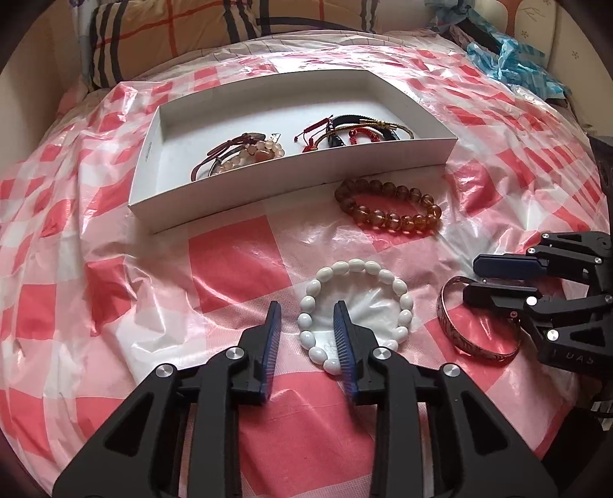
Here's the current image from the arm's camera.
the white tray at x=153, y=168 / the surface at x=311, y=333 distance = 20 centimetres
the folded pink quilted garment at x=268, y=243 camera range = not visible
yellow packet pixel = not found
